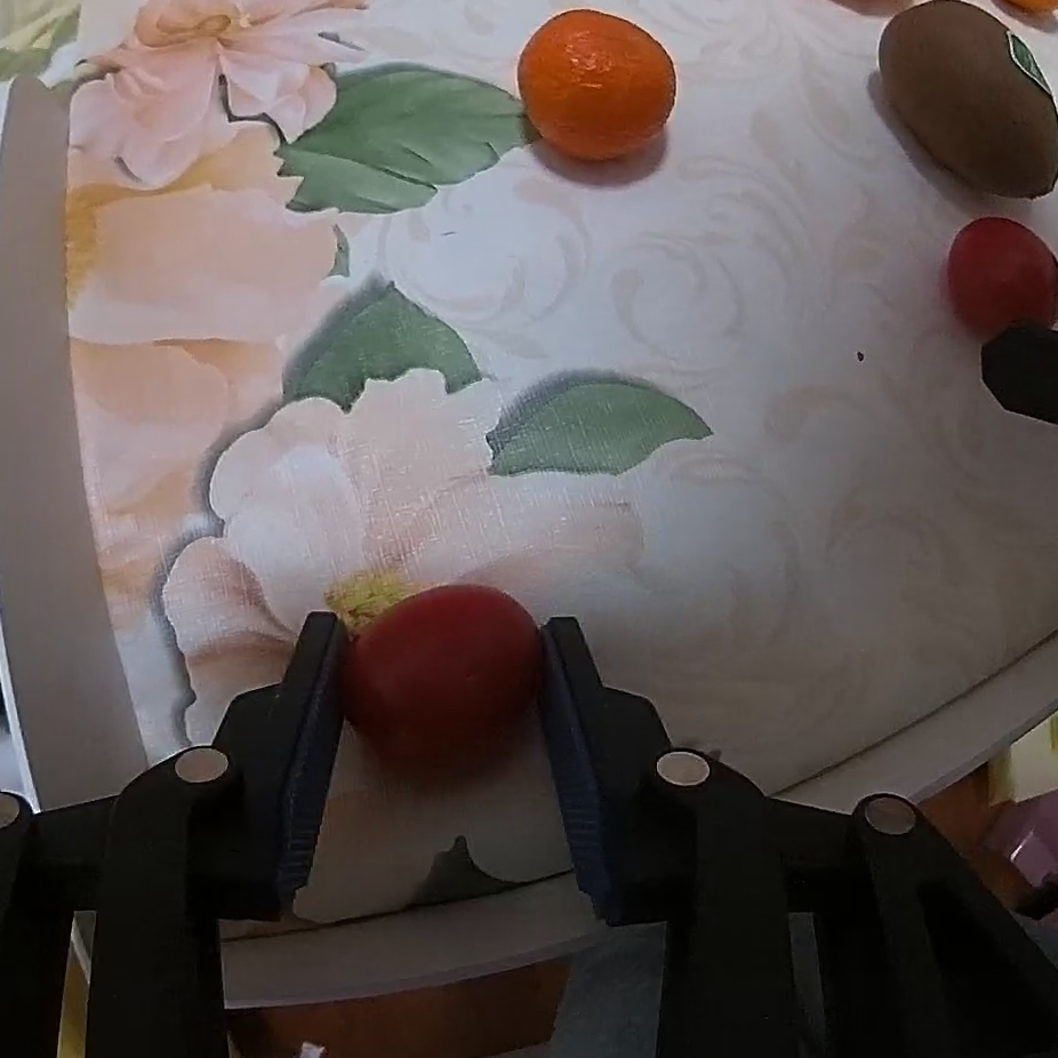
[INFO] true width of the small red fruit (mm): 31
